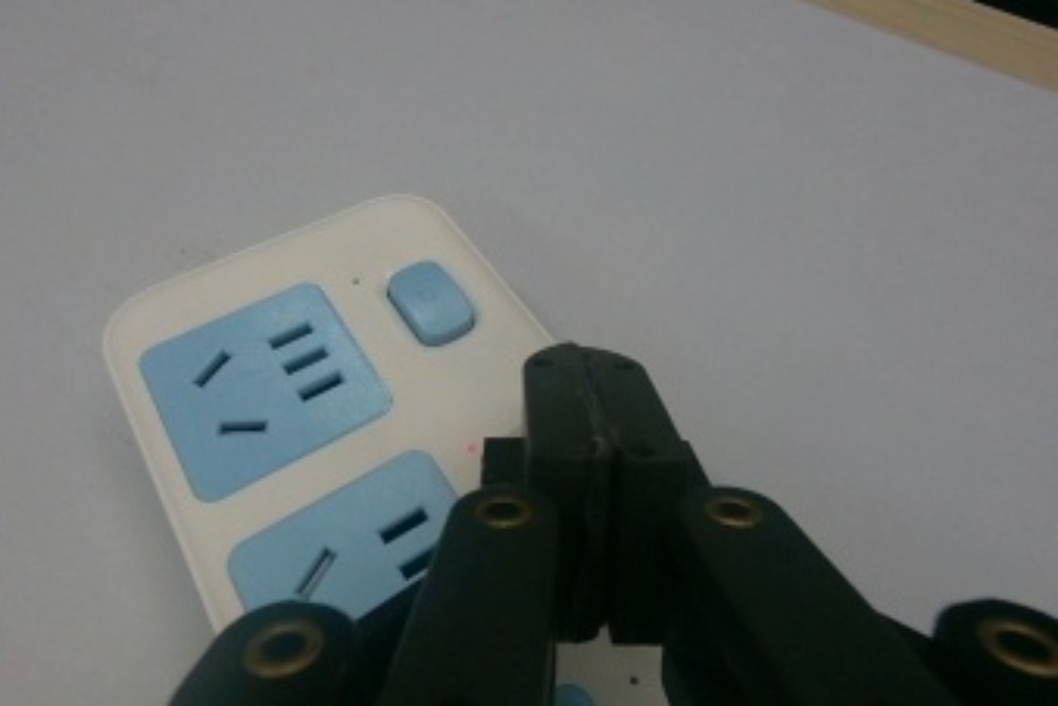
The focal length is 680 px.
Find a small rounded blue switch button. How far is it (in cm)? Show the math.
Position in the image: (432, 301)
Edge pixels: (403, 321), (458, 285)
Span in pixels = √((458 - 403)² + (321 - 285)²) = 66 px
Actual span ≈ 1.3 cm
Distance from the camera = focal length × actual span / span in pixels = 680 × 1.3 / 66 = 13.4 cm
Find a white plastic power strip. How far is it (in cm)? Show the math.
Position in the image: (244, 448)
Edge pixels: (159, 489), (544, 335)
Span in pixels = √((544 - 159)² + (489 - 335)²) = 415 px
Actual span ≈ 6.9 cm
Distance from the camera = focal length × actual span / span in pixels = 680 × 6.9 / 415 = 11.3 cm
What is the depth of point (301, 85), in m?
0.213
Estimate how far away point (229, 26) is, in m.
0.230
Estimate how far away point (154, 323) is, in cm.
12.3
